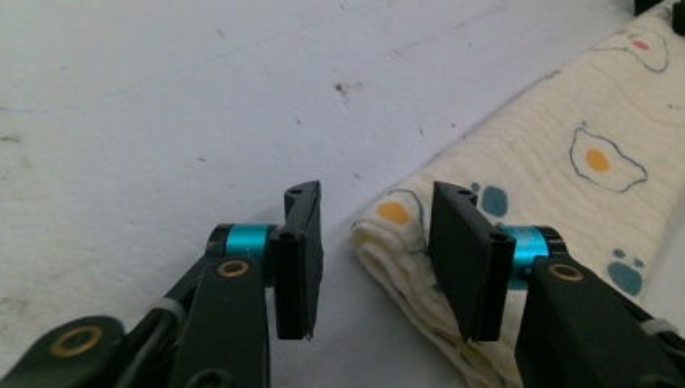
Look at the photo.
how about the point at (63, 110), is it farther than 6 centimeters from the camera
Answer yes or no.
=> yes
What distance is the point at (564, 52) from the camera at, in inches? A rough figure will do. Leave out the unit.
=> 8
